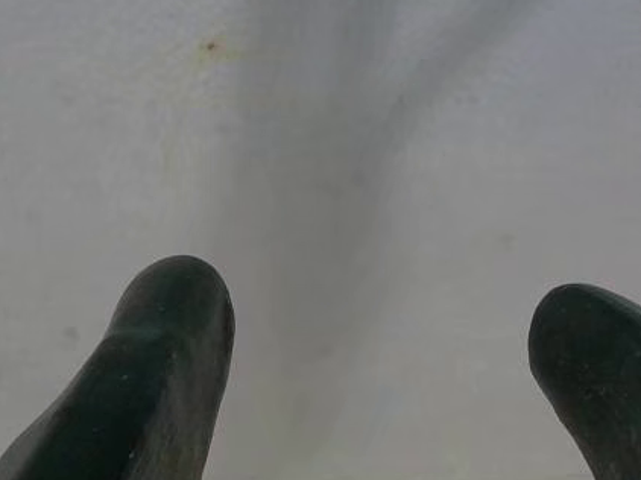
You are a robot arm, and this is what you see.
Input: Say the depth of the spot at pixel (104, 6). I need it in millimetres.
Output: ~267 millimetres
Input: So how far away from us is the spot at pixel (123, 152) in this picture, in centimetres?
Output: ~31.9 centimetres
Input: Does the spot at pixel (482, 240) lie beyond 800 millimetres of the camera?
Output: no
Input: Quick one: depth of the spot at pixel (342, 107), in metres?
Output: ~0.298 metres
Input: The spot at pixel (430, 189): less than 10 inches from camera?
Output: no
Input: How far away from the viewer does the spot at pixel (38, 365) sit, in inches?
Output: ~18.1 inches
